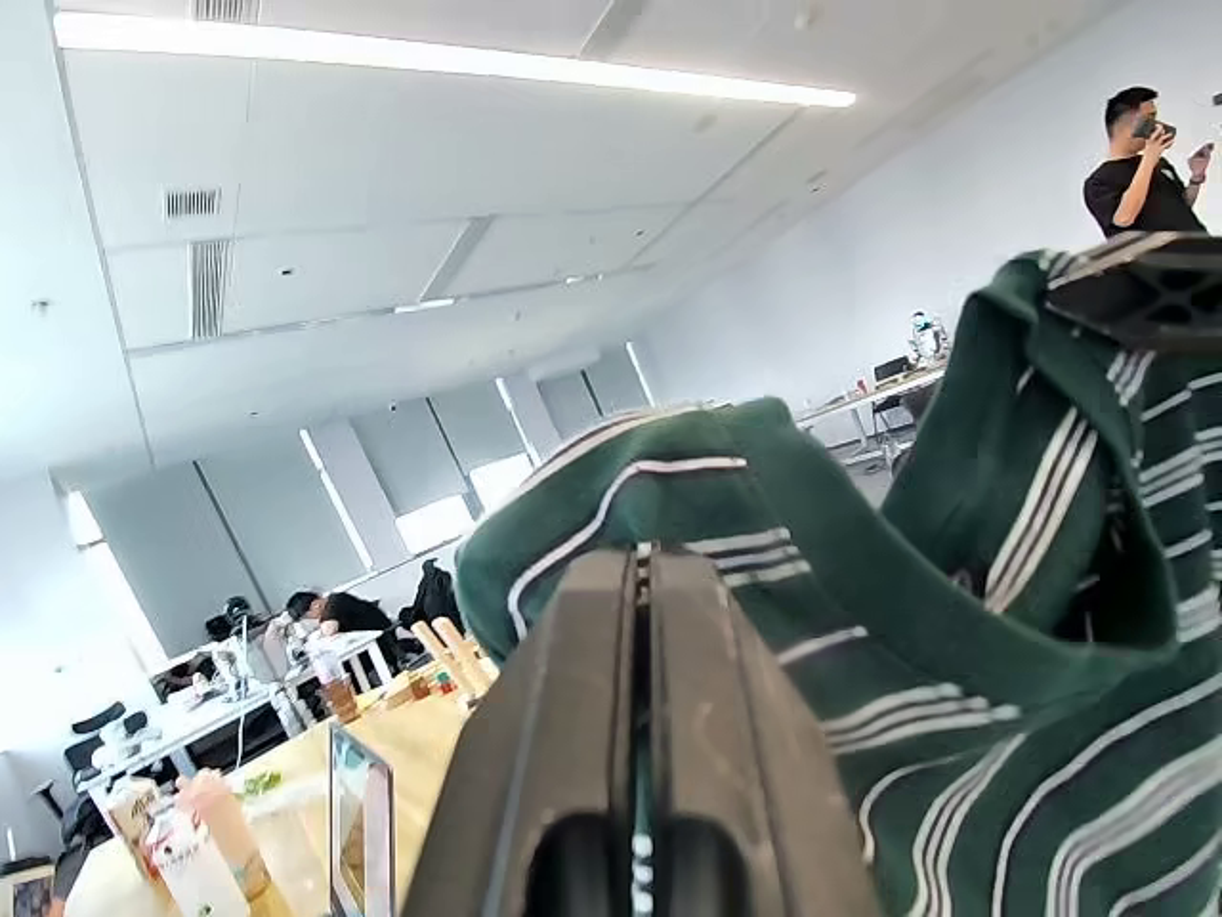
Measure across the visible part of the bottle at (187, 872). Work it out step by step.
Real size ≈ 7.1 cm
Endpoints: (167, 883), (221, 855)
Apparent size = √((221 − 167)² + (883 − 855)²) = 61 px
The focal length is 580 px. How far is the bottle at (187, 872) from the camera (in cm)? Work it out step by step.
Depth = focal length × real size ÷ apparent size = 580 × 7.1 ÷ 61 = 67.5 cm
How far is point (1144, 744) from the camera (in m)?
0.10
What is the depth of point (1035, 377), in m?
0.11
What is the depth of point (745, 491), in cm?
9.7
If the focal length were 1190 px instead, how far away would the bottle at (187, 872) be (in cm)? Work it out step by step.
Depth = focal length × real size ÷ apparent size = 1190 × 7.1 ÷ 61 = 138.5 cm
